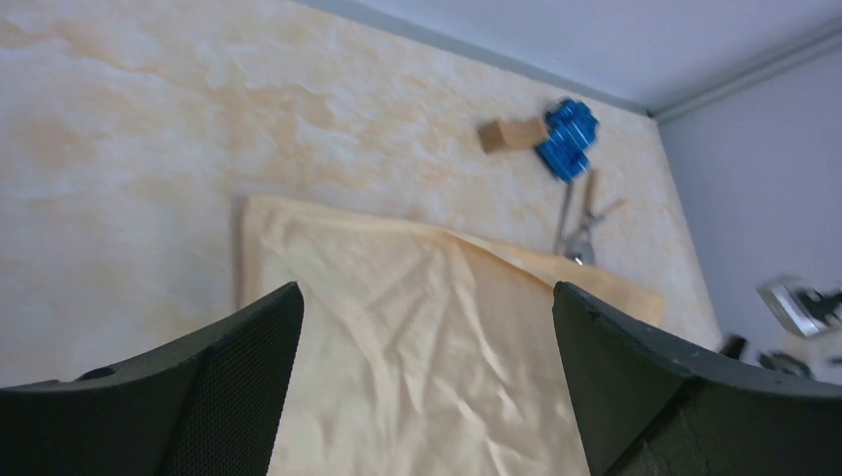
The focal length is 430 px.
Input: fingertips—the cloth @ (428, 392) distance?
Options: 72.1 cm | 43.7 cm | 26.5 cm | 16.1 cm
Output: 16.1 cm
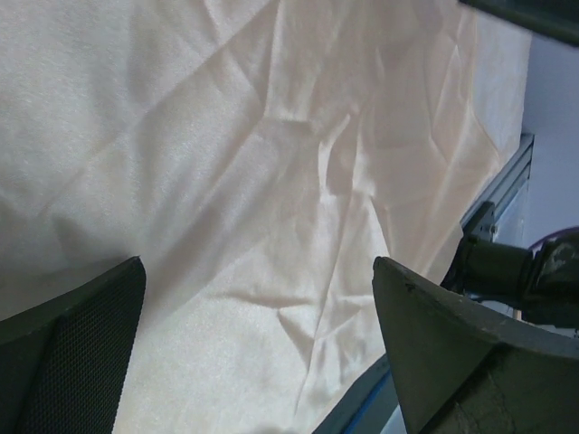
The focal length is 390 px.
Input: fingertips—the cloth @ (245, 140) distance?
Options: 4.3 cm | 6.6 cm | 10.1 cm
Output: 6.6 cm
